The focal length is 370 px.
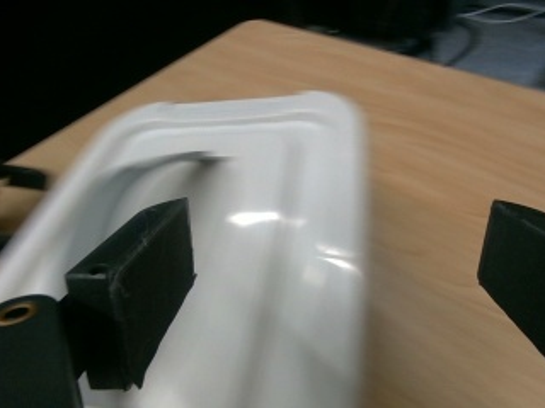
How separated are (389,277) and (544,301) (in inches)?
8.36

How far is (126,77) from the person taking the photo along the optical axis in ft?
2.791

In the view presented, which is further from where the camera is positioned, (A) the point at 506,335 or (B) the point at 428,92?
(B) the point at 428,92

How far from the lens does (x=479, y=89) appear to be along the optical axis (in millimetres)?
400

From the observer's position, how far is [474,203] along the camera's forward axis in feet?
0.999

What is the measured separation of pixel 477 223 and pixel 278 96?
287 millimetres

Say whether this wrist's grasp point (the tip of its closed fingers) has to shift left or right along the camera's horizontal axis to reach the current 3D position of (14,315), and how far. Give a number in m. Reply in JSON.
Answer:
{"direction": "left", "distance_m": 0.060}

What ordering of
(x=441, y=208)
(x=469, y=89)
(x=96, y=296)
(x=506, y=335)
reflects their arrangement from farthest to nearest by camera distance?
(x=469, y=89)
(x=441, y=208)
(x=506, y=335)
(x=96, y=296)

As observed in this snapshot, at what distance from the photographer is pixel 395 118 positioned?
39.8cm

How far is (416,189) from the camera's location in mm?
327

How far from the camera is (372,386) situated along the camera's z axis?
233 mm

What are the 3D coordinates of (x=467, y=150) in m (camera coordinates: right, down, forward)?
(0.189, -0.052, 0.345)

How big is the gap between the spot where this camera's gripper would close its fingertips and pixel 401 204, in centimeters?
23.0

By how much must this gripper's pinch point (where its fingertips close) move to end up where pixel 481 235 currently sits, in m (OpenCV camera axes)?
(0.150, 0.019, 0.172)

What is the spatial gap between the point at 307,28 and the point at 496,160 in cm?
144.1

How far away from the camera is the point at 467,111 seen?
0.381 m

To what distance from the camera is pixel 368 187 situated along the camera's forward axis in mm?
342

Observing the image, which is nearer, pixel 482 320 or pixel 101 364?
pixel 101 364

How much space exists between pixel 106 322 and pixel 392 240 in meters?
0.266

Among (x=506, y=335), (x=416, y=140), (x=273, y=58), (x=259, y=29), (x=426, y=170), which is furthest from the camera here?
(x=259, y=29)

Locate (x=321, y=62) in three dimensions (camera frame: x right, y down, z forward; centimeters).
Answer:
(6.8, -19.7, 50.7)

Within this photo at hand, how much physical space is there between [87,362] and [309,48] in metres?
0.544

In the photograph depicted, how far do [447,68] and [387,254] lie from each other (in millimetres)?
281

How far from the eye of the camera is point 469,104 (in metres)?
0.387

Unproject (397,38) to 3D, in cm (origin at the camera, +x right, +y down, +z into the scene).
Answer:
(52.3, -69.4, 150.4)

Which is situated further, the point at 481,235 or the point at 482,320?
the point at 481,235

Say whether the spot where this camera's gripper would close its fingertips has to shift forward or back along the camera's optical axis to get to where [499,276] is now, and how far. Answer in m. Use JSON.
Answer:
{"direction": "back", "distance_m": 0.026}
